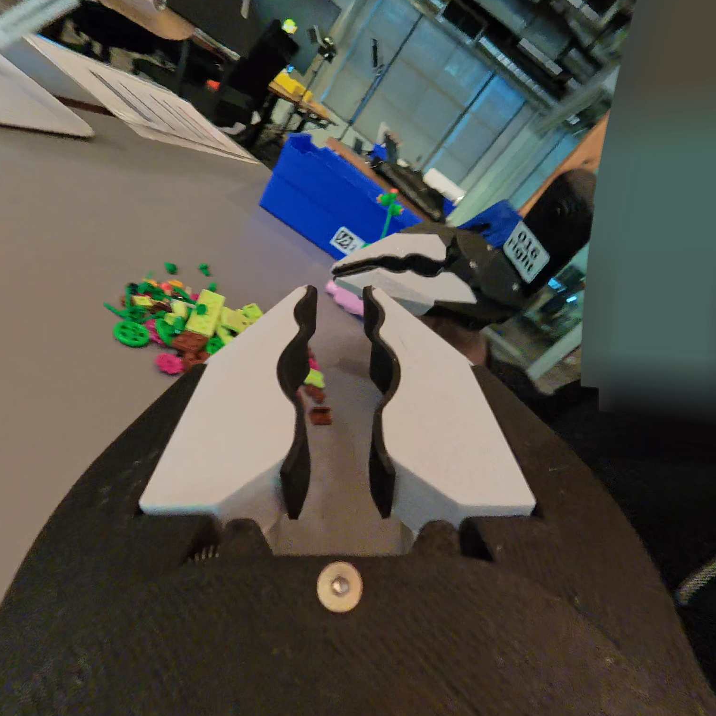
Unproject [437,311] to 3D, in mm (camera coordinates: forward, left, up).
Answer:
(246, -51, 32)

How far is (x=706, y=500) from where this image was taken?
0.214m

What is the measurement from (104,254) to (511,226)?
96.75 inches

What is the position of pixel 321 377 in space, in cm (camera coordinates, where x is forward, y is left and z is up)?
(29.7, 2.9, -1.3)

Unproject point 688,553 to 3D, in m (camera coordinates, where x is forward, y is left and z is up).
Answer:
(0.203, -0.162, -0.095)

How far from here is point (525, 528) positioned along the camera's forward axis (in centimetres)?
6.4

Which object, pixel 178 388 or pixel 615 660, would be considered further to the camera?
pixel 178 388

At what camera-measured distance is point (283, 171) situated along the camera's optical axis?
1.604ft

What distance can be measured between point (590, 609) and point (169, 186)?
460 mm

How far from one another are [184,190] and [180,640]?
0.454m

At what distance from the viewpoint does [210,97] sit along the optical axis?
1934 millimetres

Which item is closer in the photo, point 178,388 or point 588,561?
point 588,561

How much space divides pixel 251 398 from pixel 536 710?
0.065 metres

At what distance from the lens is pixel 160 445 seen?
74mm

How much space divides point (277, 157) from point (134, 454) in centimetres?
472.0

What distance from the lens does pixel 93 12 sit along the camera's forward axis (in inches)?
71.26

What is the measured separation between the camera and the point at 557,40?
3992 millimetres

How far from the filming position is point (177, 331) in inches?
9.04

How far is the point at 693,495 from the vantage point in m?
0.222

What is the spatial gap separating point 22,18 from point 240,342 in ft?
1.399
